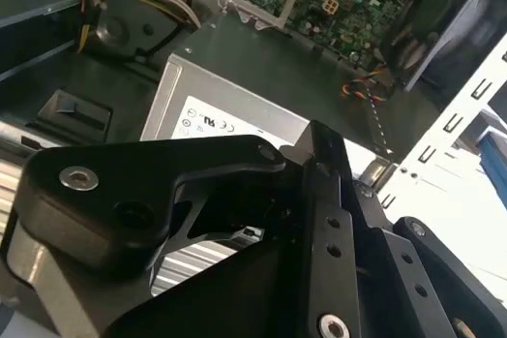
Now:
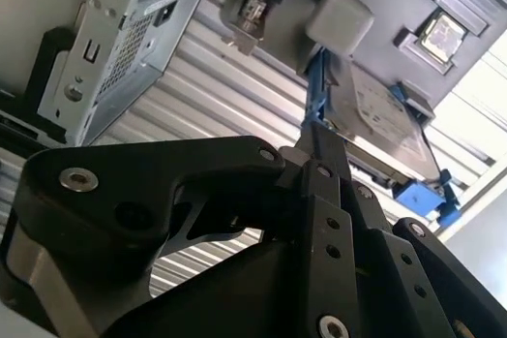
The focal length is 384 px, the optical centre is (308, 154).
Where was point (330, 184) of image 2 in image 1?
on the gripper
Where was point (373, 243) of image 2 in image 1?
on the gripper
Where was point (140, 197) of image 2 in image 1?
on the gripper
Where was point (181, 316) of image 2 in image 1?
on the gripper
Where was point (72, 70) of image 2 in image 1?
hidden
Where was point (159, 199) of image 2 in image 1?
on the gripper
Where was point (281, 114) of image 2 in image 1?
[428, 180]
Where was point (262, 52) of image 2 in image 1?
hidden
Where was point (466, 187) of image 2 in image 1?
out of view
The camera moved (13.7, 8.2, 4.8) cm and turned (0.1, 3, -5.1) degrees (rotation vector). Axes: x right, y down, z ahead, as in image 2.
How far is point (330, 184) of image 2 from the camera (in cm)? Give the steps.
Same point in image 1: it moves with the camera, so can't triangulate
Estimated depth ≈ 10.9 cm
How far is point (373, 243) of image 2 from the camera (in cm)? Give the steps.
Same point in image 1: it moves with the camera, so can't triangulate
Estimated depth ≈ 9.5 cm
